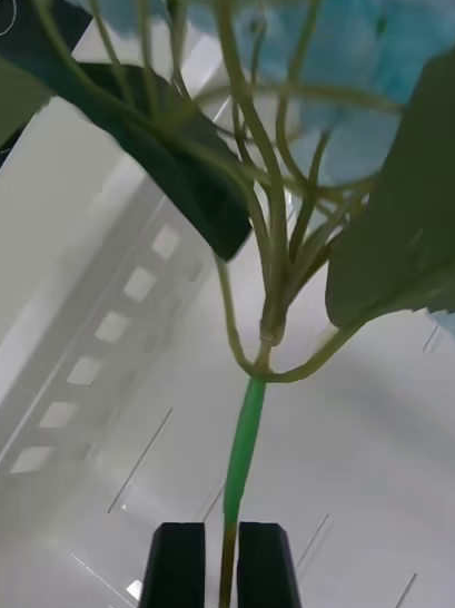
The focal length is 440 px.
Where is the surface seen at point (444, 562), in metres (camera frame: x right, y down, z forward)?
(0.111, 0.133, 0.218)

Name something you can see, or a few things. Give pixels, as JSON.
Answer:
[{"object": "pale sky-blue hydrangea-like flower", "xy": [328, 51]}]

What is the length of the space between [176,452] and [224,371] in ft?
0.183

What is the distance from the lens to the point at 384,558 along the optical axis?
0.735 feet

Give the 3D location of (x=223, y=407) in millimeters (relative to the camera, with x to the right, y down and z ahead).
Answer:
(-3, 61, 256)

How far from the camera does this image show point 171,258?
0.795 feet

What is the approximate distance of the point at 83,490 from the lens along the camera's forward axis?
0.255 m

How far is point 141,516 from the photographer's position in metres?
0.251

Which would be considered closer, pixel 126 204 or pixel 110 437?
pixel 126 204

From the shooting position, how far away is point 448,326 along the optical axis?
0.240m

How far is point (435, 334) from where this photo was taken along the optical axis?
244 mm

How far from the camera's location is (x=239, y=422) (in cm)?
25.2

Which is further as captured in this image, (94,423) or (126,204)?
(94,423)

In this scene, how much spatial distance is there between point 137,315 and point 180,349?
4.1 cm

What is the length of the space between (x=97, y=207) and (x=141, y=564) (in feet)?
0.652

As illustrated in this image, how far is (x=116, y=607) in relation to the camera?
23.0 centimetres

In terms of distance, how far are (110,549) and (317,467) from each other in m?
0.130

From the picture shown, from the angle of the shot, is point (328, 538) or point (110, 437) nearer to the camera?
point (328, 538)
